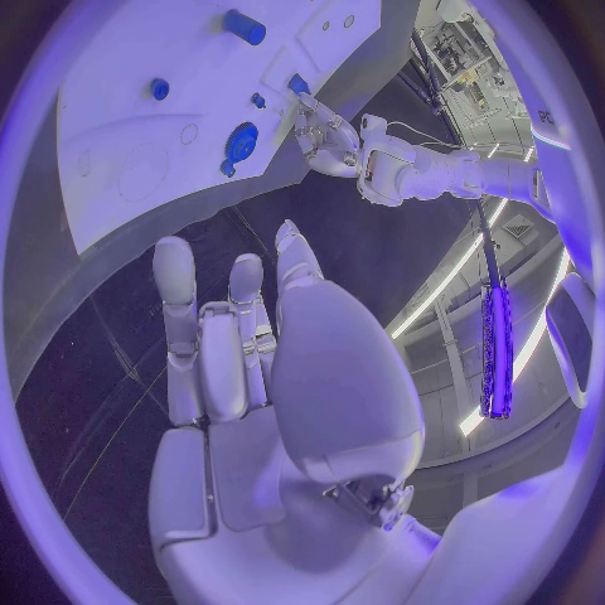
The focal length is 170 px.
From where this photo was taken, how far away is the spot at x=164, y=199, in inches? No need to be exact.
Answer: About 7 in.
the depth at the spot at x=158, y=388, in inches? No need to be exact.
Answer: It's about 21 in away.
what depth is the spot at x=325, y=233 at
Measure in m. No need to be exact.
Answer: The camera is 0.98 m from the spot at x=325, y=233.
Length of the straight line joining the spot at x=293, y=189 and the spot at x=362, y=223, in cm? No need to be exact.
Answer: Around 44 cm, point to point.
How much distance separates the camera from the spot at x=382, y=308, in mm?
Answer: Close to 1184 mm.
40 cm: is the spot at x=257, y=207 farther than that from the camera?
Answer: Yes.
